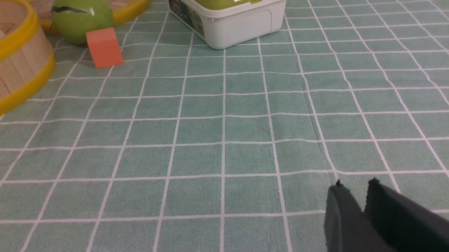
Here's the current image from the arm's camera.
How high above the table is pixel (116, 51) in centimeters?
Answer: 1.8
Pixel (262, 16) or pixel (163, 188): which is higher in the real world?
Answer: pixel (262, 16)
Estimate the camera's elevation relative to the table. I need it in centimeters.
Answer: 21.8
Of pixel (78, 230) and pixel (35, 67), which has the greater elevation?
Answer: pixel (35, 67)
